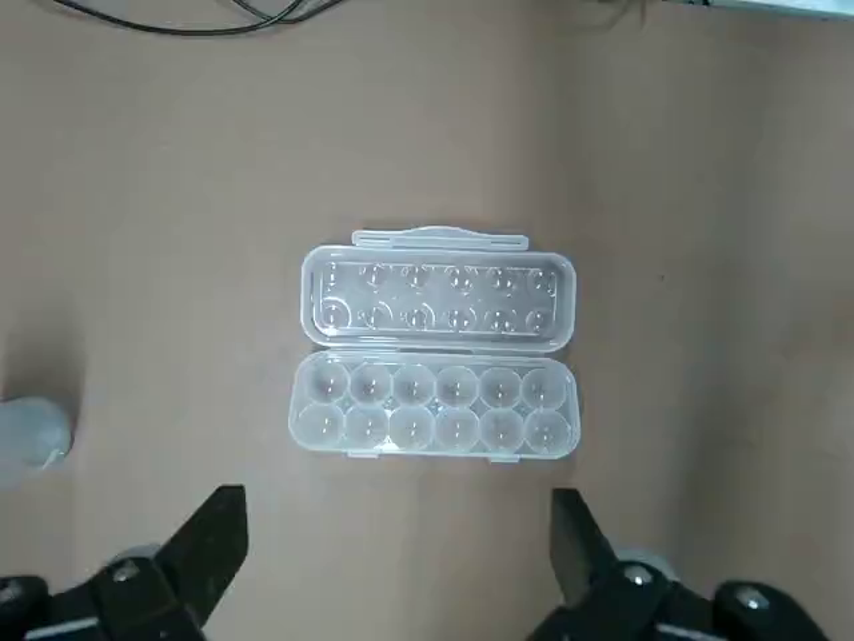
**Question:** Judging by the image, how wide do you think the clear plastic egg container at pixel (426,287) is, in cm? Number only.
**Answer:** 13.2

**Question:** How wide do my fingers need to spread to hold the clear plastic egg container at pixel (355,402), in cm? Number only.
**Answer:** 11.0

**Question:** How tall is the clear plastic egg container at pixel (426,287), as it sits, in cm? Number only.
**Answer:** 2.3

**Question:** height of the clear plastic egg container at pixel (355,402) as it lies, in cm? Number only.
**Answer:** 5.7

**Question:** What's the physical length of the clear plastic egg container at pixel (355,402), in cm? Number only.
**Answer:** 30.9

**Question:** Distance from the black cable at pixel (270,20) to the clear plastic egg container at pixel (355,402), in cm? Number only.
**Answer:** 43.3

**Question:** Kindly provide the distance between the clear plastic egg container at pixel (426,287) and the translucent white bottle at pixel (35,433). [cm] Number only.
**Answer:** 46.0

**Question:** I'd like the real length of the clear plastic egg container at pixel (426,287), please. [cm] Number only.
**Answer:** 30.2

